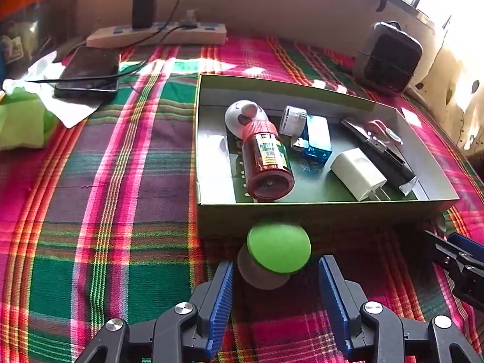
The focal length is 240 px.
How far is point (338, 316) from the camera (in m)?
0.078
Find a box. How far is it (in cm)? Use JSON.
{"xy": [320, 185], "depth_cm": 19.2}
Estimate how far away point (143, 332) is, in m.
0.066
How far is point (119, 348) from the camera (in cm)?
5.2
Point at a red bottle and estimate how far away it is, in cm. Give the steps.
Position in the image: (266, 164)
Edge pixels: (243, 163), (287, 157)
Size in pixels = sqrt((287 - 243)^2 + (163 - 157)^2) = 44 px
True size ≈ 2.9 cm
Depth = focal length * true size / size in pixels = 240 * 2.9 / 44 = 15.8 cm
